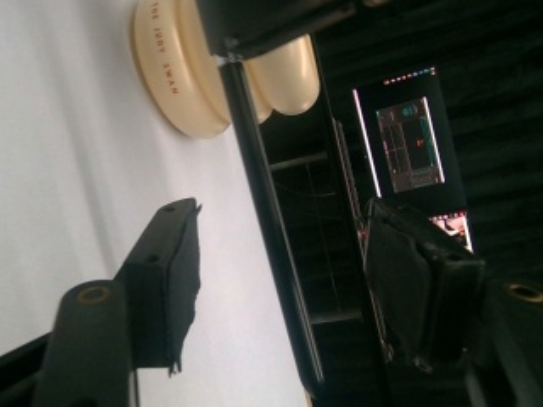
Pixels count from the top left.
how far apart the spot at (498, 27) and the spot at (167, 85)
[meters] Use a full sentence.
The vector from the spot at (498, 27) to the spot at (167, 85) has a length of 2.31 metres.
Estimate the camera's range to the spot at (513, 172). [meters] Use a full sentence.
Measured from the camera, the spot at (513, 172) is 2.04 metres away.
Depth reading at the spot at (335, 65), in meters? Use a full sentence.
In this image, the depth of the spot at (335, 65) is roughly 2.04 metres.
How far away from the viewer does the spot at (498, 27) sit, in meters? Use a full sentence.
In camera coordinates, the spot at (498, 27) has a depth of 1.97 metres.
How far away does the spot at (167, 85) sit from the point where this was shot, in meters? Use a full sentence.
In camera coordinates, the spot at (167, 85) has a depth of 0.21 metres.
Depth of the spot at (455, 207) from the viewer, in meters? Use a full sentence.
From the viewpoint of this photo, the spot at (455, 207) is 1.67 metres away.
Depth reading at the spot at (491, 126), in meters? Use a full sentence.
The distance between the lens and the spot at (491, 126) is 2.03 metres.
